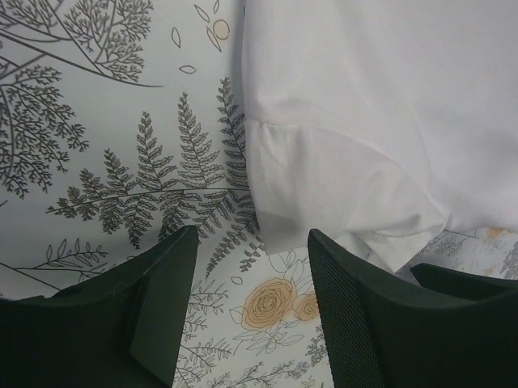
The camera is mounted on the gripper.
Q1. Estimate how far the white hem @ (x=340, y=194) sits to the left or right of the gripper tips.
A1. I'd say 0.046 m to the right.

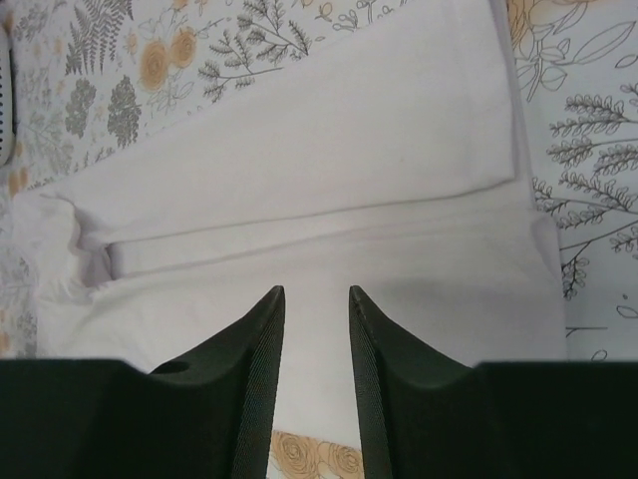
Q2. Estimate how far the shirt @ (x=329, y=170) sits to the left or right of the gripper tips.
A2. I'd say 0.007 m to the right.

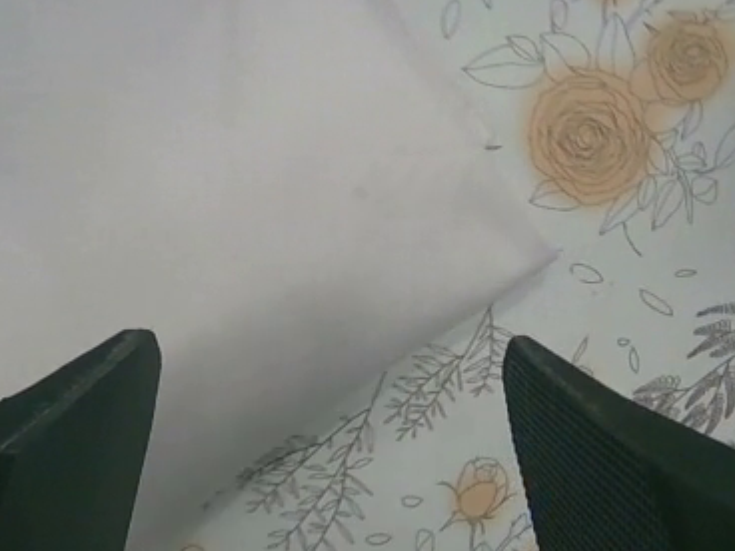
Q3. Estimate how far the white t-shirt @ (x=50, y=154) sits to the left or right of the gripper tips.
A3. I'd say 0.077 m to the left.

